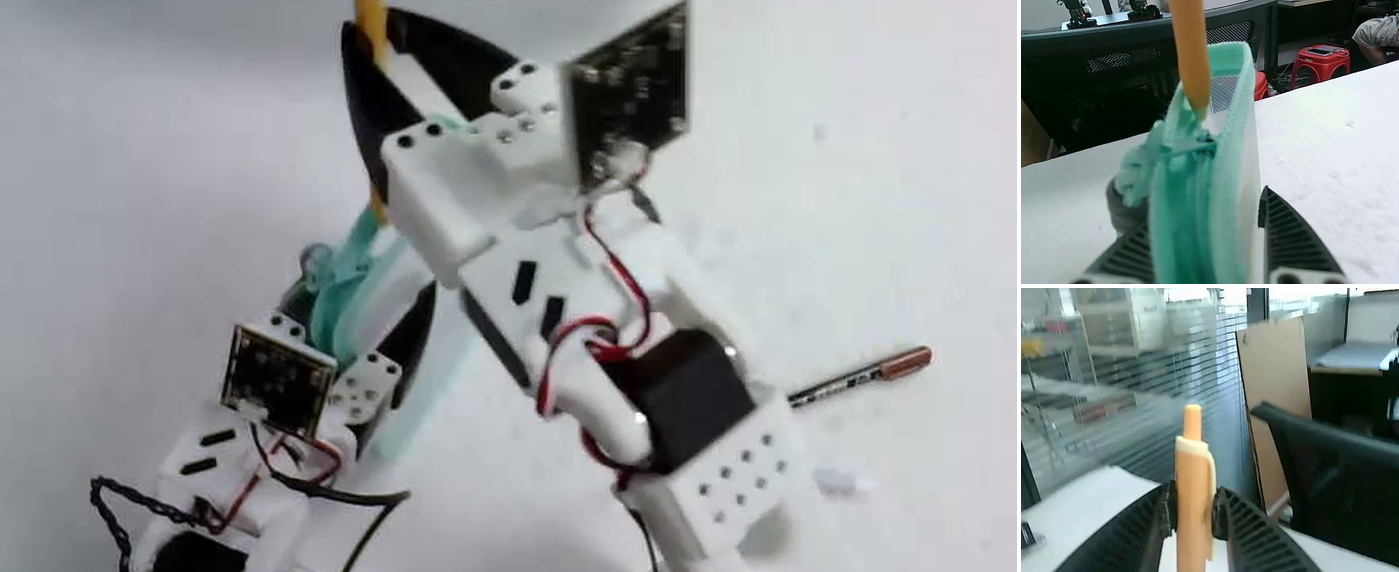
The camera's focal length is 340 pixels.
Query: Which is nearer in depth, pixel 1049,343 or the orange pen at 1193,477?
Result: orange pen at 1193,477
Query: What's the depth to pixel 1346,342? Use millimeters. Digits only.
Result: 1947
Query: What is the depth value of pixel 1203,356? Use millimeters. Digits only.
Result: 1044
